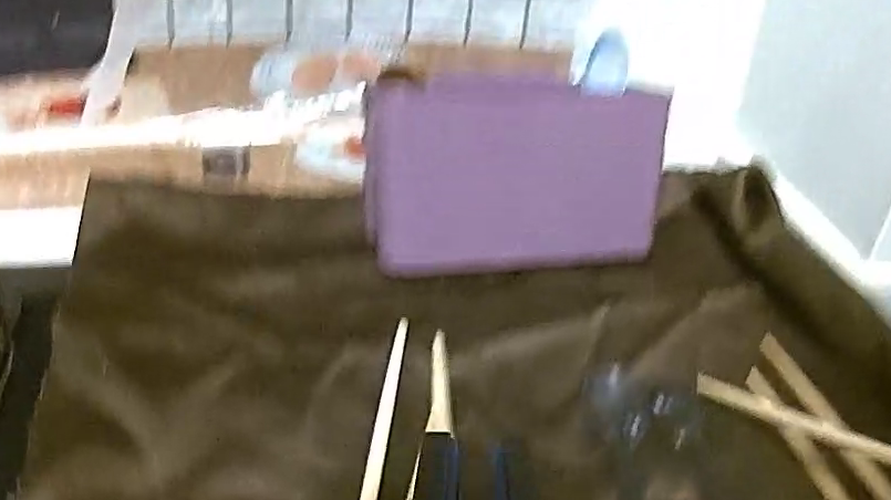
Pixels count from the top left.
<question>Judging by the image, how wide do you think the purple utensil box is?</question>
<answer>The purple utensil box: about 11.6 cm.</answer>
